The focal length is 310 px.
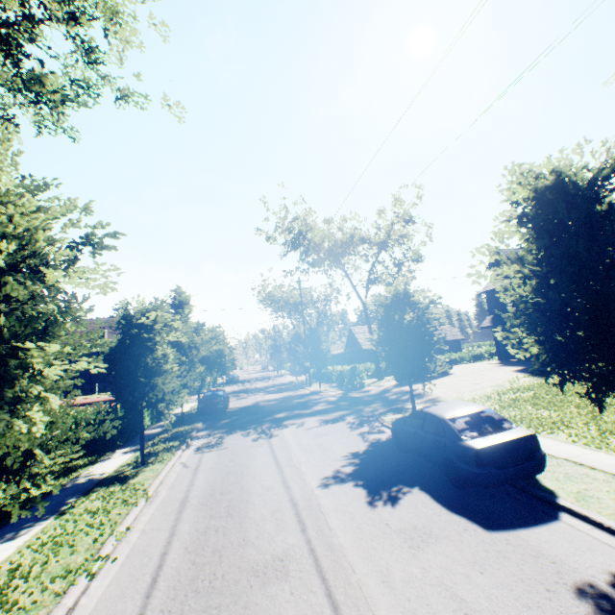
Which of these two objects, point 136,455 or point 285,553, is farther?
point 136,455

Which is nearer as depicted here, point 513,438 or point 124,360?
point 513,438

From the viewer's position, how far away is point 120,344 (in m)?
11.8

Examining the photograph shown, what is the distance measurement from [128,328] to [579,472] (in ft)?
47.0

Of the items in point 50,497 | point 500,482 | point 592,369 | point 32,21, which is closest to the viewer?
point 592,369

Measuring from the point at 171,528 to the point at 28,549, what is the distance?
282 centimetres

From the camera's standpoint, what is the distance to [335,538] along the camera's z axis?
5844 mm

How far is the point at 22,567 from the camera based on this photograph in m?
5.83

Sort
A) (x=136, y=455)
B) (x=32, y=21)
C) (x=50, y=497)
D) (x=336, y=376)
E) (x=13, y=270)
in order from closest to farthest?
(x=13, y=270) < (x=32, y=21) < (x=50, y=497) < (x=136, y=455) < (x=336, y=376)

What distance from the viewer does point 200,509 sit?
25.1 feet

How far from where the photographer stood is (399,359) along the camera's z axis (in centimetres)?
1387

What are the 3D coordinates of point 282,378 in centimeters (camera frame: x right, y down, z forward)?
(-422, 1217, 5297)

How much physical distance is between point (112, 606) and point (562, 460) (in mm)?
10145

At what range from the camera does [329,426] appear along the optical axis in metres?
14.8

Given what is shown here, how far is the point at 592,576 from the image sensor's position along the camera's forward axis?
4344 mm

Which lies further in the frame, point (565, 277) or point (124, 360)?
point (124, 360)

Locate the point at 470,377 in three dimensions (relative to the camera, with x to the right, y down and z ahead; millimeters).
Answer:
(11885, 5083, 22438)

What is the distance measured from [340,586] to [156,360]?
362 inches

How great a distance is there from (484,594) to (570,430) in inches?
356

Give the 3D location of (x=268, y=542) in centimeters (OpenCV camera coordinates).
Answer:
(-75, 455, 595)

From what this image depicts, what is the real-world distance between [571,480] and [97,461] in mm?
15795

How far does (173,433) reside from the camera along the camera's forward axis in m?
16.5

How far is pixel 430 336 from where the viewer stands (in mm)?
12789
